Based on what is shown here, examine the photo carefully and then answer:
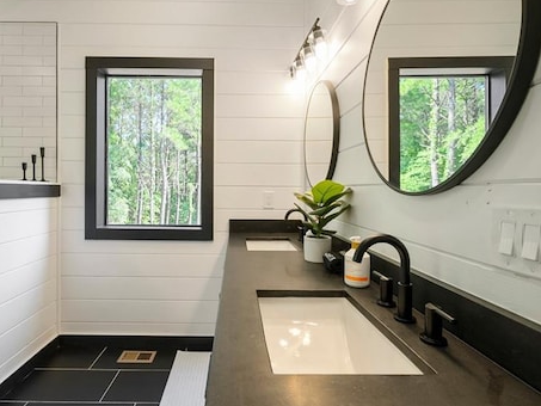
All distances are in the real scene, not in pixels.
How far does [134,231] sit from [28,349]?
990 millimetres

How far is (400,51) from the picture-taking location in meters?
1.09

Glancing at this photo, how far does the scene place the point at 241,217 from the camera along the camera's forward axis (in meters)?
2.54

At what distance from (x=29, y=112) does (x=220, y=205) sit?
63.1 inches

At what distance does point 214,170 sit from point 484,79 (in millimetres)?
1961

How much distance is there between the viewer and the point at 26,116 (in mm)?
2286

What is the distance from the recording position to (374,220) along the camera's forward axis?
1353 mm

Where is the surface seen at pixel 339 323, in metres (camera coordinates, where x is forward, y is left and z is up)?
(1.08, -0.21, -0.37)

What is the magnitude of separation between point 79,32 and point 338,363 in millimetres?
2732

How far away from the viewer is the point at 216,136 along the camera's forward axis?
2.48 metres

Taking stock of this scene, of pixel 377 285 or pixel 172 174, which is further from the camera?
pixel 172 174

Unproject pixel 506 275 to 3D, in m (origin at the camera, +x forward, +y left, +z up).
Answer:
(0.71, -0.46, -0.14)

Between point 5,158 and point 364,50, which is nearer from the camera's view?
point 364,50

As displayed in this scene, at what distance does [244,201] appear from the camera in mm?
2534

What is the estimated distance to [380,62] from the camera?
4.02ft

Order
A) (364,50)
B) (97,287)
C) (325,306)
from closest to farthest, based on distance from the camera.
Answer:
(325,306) < (364,50) < (97,287)

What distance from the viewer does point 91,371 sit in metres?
2.06

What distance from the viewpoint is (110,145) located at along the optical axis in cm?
250

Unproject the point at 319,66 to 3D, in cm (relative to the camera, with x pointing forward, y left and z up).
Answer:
(213, -30, 88)

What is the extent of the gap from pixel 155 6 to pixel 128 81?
60cm

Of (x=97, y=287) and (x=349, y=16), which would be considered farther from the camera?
(x=97, y=287)

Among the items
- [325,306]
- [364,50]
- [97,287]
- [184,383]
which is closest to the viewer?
[325,306]

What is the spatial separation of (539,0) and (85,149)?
254 cm
